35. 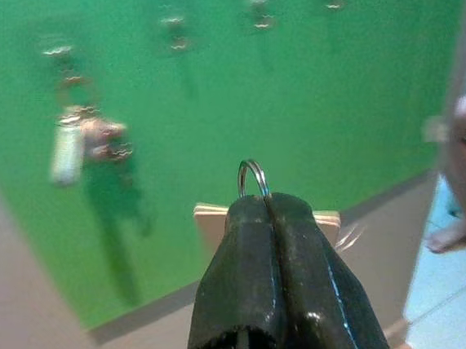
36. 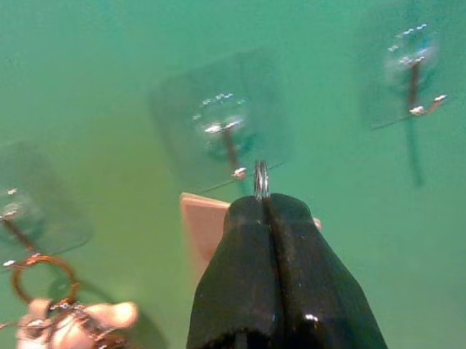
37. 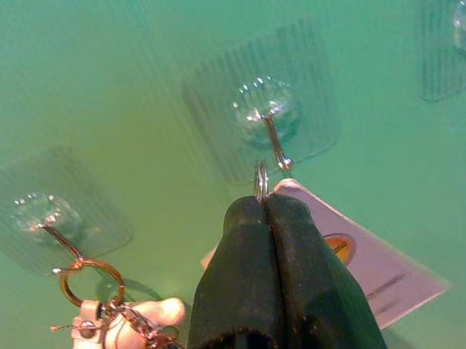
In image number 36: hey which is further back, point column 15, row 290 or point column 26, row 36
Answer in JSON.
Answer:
{"answer": "point column 15, row 290"}
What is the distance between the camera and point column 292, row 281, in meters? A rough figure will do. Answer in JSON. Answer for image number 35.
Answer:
{"answer_m": 0.06}
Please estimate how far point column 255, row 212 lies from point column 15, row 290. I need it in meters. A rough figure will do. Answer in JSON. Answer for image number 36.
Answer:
{"answer_m": 0.15}
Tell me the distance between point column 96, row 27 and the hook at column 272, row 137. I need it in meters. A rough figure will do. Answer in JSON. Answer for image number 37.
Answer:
{"answer_m": 0.07}
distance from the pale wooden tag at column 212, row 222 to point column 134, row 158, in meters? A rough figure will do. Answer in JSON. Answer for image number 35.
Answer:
{"answer_m": 0.22}
